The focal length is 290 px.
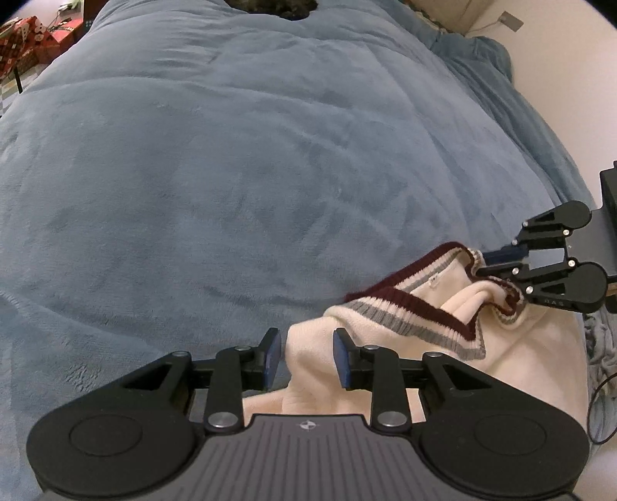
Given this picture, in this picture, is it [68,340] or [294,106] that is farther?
[294,106]

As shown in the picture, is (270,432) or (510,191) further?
(510,191)

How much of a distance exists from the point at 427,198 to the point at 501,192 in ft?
0.51

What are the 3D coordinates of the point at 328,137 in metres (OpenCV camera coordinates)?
(0.020, -0.142, 0.289)

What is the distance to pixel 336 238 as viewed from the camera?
0.24 m

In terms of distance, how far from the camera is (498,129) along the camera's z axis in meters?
0.42

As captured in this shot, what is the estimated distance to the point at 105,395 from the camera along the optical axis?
0.195 ft

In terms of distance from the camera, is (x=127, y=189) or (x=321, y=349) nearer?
(x=321, y=349)

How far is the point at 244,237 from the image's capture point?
0.21 metres

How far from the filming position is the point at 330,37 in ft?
1.50

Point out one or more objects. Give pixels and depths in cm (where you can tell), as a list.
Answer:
- pale wall [571,96]
- blue blanket [231,174]: 22.7 cm
- cream knit sweater [521,366]

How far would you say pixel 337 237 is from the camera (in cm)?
23.8

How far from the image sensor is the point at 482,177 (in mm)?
343

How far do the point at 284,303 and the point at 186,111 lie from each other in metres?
0.21

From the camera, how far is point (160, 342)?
5.97 inches

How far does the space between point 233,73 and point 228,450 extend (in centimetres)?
39.3

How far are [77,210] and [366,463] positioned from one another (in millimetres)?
228

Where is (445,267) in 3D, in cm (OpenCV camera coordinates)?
(11.8, 0.0, 23.1)
